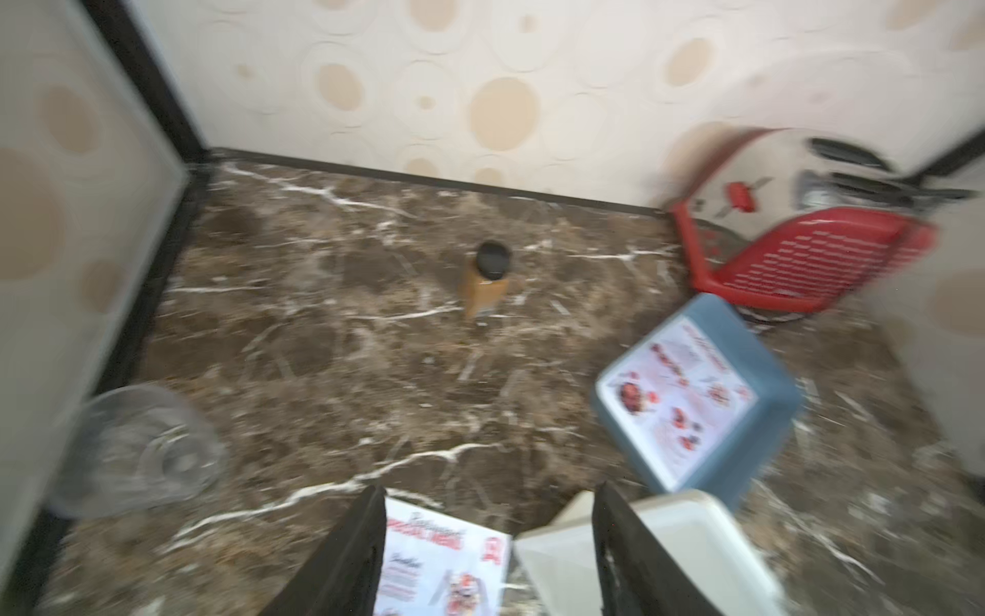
- Determine the vertical component, in the gripper camera image, of the loose menu at 442,560's offset from the gripper's pointing line. Answer in a sentence.
- On the wrist cam picture, the loose menu at 442,560 is away from where the fingers aim, vertically, by 26.4 centimetres down.
- Is the loose menu at 442,560 on the gripper's right or left side? Tell me briefly.
- The loose menu at 442,560 lies to the gripper's left.
- Fingertips: closer than 12 centimetres to the brown spice jar at 488,283? Return a boolean.
- False
- What is the depth gap between the gripper fingertips and the loose menu at 442,560, along the approach direction only? Answer in a sentence.
- Moving straight along its axis, the tool tip reaches the level of the loose menu at 442,560 after 13.1 centimetres.
